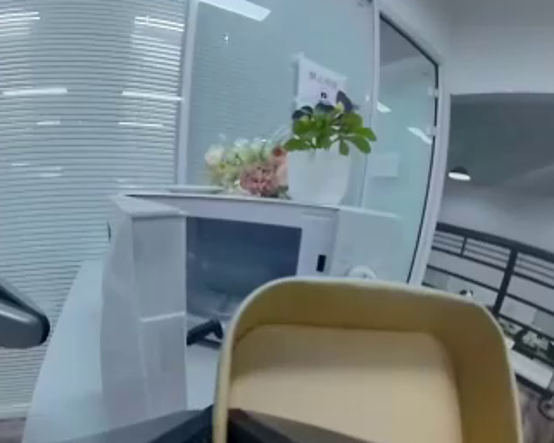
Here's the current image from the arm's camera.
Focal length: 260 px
The point at (x=342, y=155) further away than the point at (x=11, y=395)? Answer yes or no.
no

Can you tell how far the point at (x=425, y=188) is from the camera?
I'd say 214.2 cm.

Please tell me the depth of the container at (x=365, y=390) as seen from the camera.
The camera is 13.3 cm from the container at (x=365, y=390).

What's the z-distance of the point at (x=370, y=252) from the camera?
I'd say 31.1 cm.

how far is the container at (x=365, y=390) from the point at (x=11, y=395) in real life
About 140.9 cm.

camera to the point at (x=449, y=193) distance pls
Approximately 420.7 cm.

